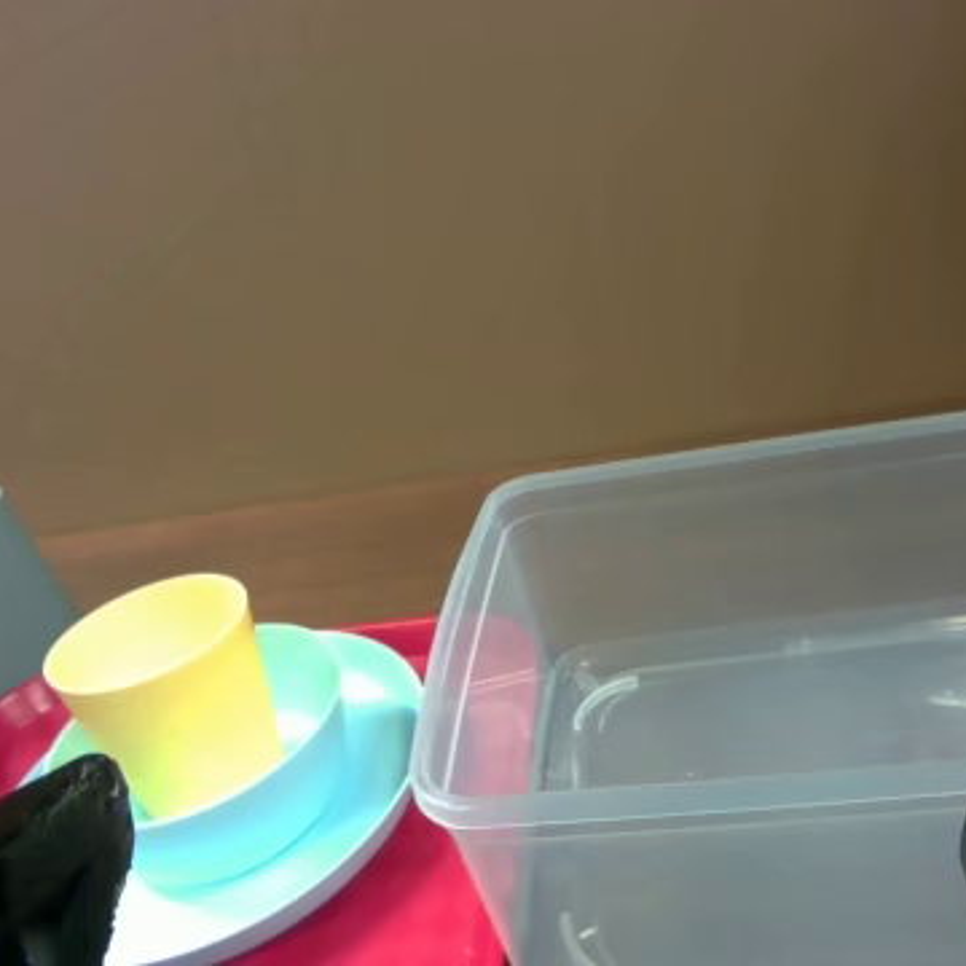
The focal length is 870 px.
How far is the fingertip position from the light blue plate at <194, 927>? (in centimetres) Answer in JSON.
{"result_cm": 28.1}
